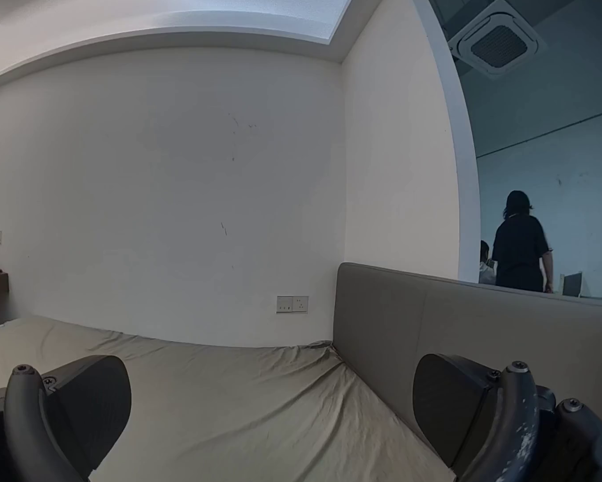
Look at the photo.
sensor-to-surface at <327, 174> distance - 1439 mm
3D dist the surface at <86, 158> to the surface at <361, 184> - 1617 mm
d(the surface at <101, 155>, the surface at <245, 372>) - 1435 mm
